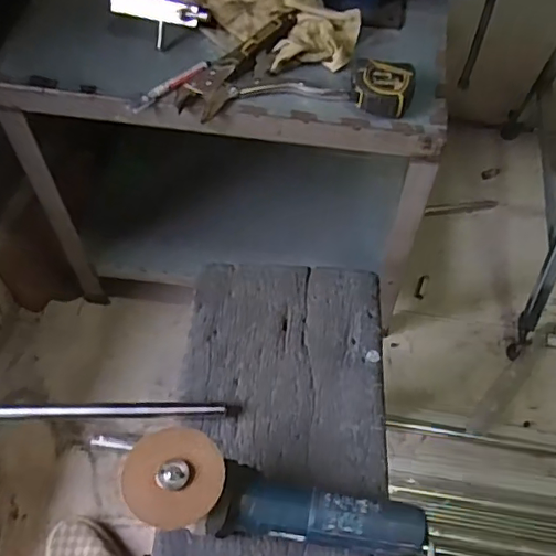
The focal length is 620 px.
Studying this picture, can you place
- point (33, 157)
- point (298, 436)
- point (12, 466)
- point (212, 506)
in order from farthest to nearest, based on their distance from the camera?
point (12, 466)
point (33, 157)
point (298, 436)
point (212, 506)

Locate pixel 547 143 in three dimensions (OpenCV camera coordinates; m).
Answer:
(0.521, -0.259, 1.167)

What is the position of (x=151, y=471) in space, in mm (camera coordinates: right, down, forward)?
(-121, 186, 594)

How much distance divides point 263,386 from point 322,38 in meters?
0.47

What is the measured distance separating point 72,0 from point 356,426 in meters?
0.71

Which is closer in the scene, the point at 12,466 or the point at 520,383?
the point at 12,466

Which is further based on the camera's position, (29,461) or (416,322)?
(416,322)

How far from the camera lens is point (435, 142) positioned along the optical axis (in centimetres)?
78.7

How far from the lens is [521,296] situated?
4.345ft

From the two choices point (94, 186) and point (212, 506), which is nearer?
point (212, 506)

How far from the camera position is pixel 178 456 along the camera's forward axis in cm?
60.5

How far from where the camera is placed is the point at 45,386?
1182mm

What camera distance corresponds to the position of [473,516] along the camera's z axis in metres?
1.02

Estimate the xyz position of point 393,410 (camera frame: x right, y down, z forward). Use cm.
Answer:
(21.9, 25.2, 114.9)

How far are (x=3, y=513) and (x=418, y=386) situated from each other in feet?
2.52

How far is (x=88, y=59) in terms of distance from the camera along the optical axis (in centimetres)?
85.6

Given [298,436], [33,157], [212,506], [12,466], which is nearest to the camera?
[212,506]

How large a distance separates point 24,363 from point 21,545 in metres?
0.33

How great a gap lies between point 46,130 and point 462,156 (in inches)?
35.51

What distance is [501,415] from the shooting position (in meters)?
1.15

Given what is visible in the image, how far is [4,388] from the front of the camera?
1184mm

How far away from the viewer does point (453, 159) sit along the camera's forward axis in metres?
1.42

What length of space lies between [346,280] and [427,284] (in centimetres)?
52.0
